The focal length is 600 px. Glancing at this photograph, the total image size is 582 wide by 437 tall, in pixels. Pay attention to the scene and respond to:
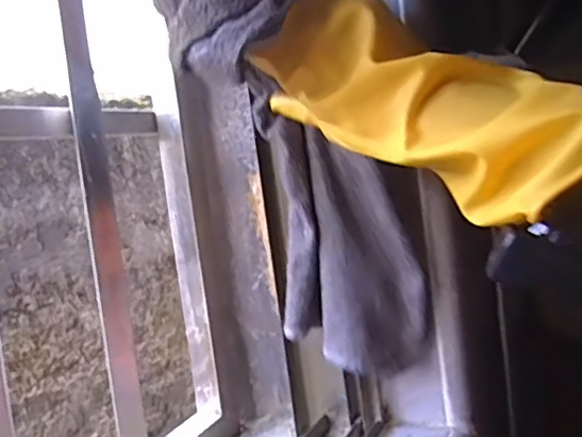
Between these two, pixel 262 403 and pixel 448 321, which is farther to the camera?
pixel 262 403

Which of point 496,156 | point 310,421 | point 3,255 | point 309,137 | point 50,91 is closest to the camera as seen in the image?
point 496,156

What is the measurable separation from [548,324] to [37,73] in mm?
1819

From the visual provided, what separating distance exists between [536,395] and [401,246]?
0.806 metres

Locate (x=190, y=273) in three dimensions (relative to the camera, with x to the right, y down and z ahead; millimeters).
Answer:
(-83, 46, 503)

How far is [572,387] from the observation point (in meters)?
1.051

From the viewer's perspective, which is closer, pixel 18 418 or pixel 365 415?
pixel 365 415

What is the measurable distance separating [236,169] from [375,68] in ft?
0.649

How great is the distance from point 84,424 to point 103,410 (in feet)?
0.271

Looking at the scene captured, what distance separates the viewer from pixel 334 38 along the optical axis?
0.355 metres

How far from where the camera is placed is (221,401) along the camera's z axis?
0.513 metres

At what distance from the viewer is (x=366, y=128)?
0.357 metres

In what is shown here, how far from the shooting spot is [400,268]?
43.8cm

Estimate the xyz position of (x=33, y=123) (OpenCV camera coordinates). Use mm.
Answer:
(-171, -63, 395)

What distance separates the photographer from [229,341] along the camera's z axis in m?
0.532

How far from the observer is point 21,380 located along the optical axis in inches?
75.25

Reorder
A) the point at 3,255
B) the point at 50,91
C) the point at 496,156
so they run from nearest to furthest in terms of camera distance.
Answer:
the point at 496,156 < the point at 3,255 < the point at 50,91

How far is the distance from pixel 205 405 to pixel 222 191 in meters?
0.180

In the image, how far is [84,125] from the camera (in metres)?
0.401

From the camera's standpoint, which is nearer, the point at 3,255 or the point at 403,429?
the point at 403,429

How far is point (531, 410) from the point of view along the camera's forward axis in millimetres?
1086

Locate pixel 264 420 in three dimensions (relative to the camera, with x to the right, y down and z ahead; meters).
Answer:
(-0.023, 0.175, 0.534)

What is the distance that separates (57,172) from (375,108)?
1.904 meters
